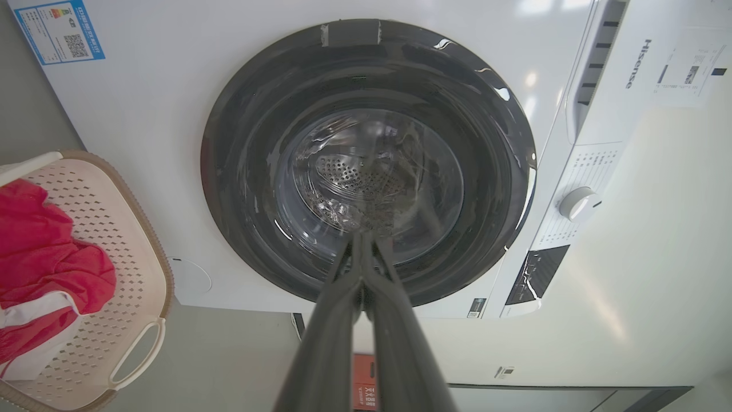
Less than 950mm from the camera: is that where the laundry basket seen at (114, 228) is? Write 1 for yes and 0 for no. 1
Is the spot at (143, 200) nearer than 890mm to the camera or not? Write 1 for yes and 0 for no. 1
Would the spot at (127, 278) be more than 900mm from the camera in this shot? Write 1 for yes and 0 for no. 0
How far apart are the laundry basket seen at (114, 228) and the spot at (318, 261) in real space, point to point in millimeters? I get 336mm.
